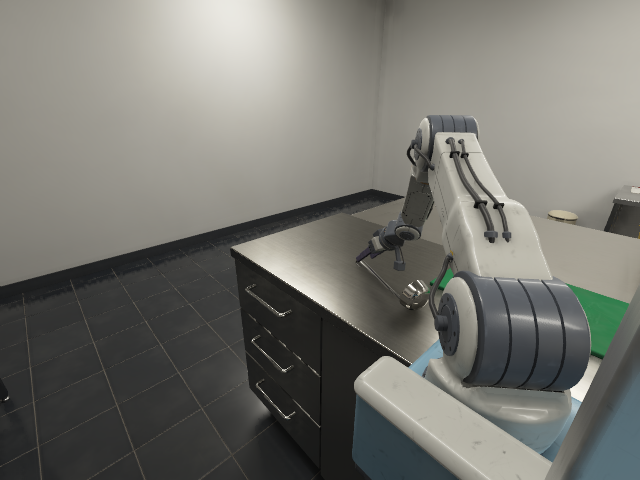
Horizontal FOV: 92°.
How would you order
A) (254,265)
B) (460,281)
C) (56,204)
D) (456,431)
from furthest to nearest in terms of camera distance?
(56,204), (254,265), (460,281), (456,431)

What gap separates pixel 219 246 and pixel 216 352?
5.187 feet

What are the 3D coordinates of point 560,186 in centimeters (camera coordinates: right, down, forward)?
(254.2, -56.5, 329.4)

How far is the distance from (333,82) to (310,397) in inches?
151.43

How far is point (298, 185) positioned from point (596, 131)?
123.31 inches

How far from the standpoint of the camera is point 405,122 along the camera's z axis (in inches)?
172.99

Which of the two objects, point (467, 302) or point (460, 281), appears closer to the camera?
point (467, 302)

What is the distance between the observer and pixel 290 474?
126.8cm

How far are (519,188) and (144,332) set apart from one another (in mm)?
3953

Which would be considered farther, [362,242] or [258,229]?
[258,229]

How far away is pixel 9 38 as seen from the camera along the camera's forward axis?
6.653 feet

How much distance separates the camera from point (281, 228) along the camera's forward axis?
3761 mm

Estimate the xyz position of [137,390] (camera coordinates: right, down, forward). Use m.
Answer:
(-0.956, 0.788, 1.633)

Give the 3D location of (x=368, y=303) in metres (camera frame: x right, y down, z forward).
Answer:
(0.133, 0.174, 0.857)

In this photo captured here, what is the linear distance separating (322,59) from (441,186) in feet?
12.800

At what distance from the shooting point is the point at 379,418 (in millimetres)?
265

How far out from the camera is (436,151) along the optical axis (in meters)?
0.468

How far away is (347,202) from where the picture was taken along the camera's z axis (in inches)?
187.79

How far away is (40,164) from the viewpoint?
2310 millimetres

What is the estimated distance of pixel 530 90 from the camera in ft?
10.704

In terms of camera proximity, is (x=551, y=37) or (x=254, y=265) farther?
(x=551, y=37)

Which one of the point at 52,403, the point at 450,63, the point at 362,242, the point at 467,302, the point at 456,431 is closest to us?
the point at 456,431

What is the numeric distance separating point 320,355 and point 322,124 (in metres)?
3.596
